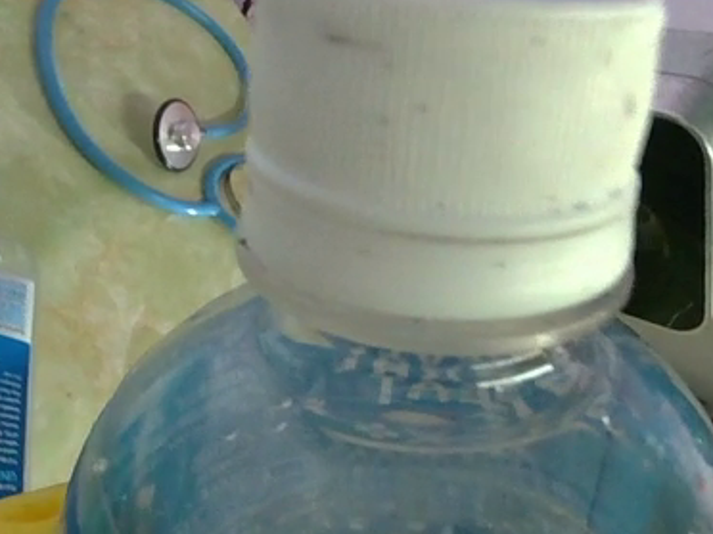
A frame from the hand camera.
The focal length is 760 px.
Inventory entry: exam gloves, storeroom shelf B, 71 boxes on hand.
Is the surface at (648,247) nearer to the camera than the surface at (204,489), or the other way round?
The surface at (204,489).

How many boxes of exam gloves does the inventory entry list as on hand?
The entry lists 71 boxes.

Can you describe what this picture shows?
A close-up of a clear plastic bottle with a white cap stands in front of a greenish, mottled surface where a blue stethoscope is lying.

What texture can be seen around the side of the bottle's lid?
It has fine vertical ridges.

